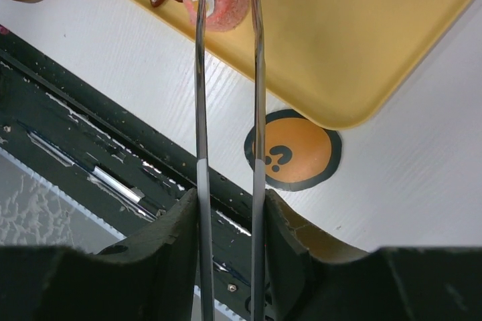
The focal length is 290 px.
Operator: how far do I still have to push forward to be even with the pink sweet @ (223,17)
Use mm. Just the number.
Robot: 157
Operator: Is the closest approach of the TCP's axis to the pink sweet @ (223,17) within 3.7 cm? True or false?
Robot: true
